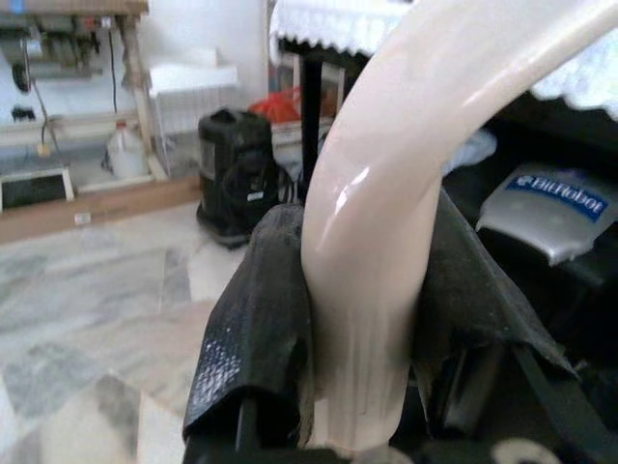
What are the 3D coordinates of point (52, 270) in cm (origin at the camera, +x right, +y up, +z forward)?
(-80.0, -15.1, 117.2)

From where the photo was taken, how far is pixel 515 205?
66.1cm

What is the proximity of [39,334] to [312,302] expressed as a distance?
46.38 inches

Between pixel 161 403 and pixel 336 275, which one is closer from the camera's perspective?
pixel 336 275

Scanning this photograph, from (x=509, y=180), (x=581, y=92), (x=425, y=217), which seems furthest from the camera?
(x=509, y=180)

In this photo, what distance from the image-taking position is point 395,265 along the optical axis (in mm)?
58

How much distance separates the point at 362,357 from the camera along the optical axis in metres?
0.068

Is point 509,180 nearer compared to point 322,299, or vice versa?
point 322,299

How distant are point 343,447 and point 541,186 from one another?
2.426 ft

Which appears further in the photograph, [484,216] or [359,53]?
[359,53]

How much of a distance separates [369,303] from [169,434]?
2.977ft

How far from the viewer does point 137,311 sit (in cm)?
105.0

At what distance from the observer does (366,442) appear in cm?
8.3

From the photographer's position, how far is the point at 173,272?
1192mm

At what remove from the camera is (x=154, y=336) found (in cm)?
98.4

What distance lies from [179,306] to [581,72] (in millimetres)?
1026

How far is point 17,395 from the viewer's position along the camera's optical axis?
2.776ft

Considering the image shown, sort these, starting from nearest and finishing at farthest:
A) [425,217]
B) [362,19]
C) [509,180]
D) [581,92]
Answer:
[425,217], [581,92], [509,180], [362,19]

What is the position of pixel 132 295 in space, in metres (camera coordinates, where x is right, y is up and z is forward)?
(-0.517, -0.213, 1.100)

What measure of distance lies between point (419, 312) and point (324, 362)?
19 millimetres

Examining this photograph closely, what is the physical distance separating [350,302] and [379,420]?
0.117 ft

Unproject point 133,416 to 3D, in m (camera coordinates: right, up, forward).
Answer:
(-0.387, -0.421, 0.822)

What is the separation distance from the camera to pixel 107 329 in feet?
3.262
